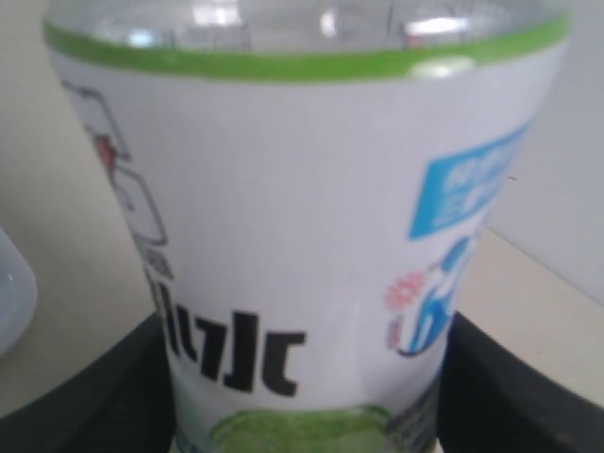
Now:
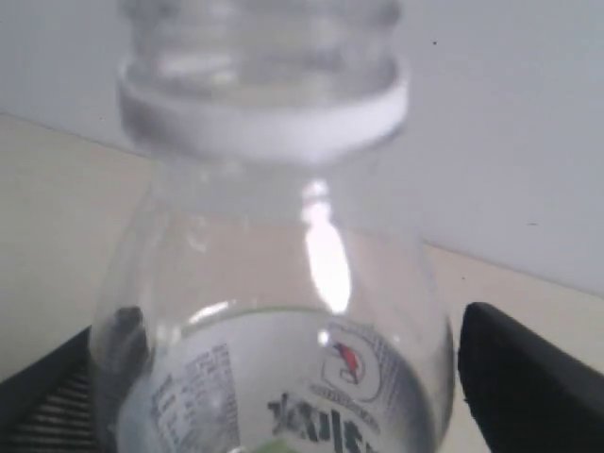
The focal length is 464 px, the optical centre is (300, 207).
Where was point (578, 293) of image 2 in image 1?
[522, 265]
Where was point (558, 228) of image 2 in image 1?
[535, 195]
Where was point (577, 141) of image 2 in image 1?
[598, 111]
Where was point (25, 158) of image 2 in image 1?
out of view
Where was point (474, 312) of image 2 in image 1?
on the gripper
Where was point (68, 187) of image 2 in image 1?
out of view
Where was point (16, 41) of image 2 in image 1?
out of view
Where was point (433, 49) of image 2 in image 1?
out of view
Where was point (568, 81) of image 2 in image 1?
out of view
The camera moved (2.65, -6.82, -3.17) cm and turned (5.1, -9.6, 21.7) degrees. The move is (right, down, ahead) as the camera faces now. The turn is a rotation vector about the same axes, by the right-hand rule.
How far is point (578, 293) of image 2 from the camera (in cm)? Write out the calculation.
In image 1: (522, 265)
Lens distortion: small
Without the rotation = (522, 265) rotated by (-5.1, 9.6, -21.7) degrees = (642, 203)
Disparity in y = 203 − 293 = -90 px
Pixels from centre = 203 − 207 = -4 px
Depth = (focal length × move down − pixels from centre × move ahead) ÷ disparity = (464 × (-6.82) − (-4) × (-3.17)) ÷ (-90) = (-3164.48 − 12.68) ÷ (-90) = -3177.16 ÷ (-90) = 35.3 cm
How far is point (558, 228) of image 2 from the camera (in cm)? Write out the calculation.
In image 1: (535, 195)
Lens distortion: small
Without the rotation = (535, 195) rotated by (-5.1, 9.6, -21.7) degrees = (623, 126)
Disparity in y = 126 − 228 = -102 px
Pixels from centre = 126 − 207 = -81 px
Depth = (focal length × move down − pixels from centre × move ahead) ÷ disparity = (464 × (-6.82) − (-81) × (-3.17)) ÷ (-102) = (-3164.48 − 256.77) ÷ (-102) = -3421.25 ÷ (-102) = 33.5 cm
